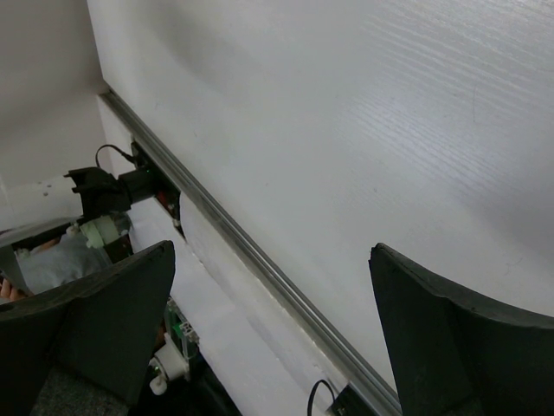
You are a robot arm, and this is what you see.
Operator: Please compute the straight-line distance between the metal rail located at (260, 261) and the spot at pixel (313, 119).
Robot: 24.3 cm
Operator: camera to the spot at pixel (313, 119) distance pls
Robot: 29.9 cm
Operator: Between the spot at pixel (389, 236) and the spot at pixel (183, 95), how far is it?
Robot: 34.8 cm
